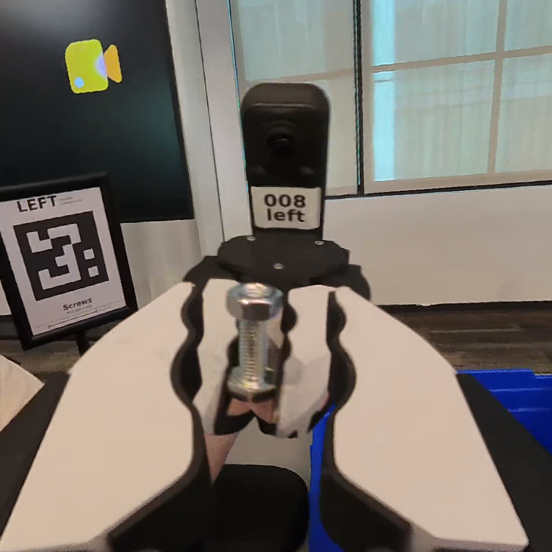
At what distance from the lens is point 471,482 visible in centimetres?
6.9

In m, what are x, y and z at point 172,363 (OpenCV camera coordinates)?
(-0.022, 0.019, 0.094)

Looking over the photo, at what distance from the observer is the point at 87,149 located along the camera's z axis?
1.49 metres

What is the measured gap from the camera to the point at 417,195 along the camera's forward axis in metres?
2.79

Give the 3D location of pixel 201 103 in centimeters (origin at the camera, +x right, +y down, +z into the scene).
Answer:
(-42.9, -96.3, 271.3)

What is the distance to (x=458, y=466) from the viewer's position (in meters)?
0.07

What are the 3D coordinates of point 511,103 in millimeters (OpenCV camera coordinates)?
(1324, -938, 2663)

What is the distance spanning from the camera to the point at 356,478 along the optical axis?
6.9 centimetres

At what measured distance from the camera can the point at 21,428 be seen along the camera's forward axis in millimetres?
78

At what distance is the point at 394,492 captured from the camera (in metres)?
0.07

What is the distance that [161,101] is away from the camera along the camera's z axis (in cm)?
140.6

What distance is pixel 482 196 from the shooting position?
273.0cm
